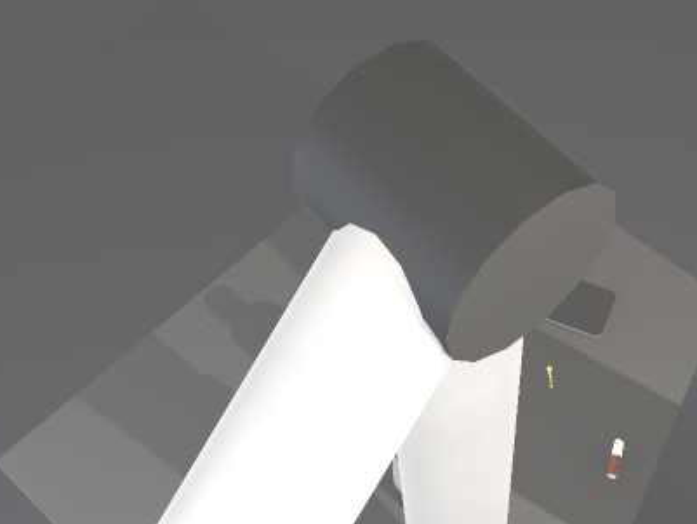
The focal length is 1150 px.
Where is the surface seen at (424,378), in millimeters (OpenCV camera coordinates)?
(34, 52, 515)

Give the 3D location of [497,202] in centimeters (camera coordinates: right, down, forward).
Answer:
(6.2, -2.4, 47.3)

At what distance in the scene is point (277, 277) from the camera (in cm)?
143.9

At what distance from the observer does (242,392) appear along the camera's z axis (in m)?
0.530

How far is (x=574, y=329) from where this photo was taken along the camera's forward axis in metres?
1.365

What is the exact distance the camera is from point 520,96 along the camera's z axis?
8.457 feet

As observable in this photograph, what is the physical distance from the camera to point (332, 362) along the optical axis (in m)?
0.502

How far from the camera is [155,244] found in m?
2.398

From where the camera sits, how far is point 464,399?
2.054 feet

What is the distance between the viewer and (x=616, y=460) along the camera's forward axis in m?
1.263

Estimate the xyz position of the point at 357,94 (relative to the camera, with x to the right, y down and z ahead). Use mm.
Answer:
(4, -74, 514)

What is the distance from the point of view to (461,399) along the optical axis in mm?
626
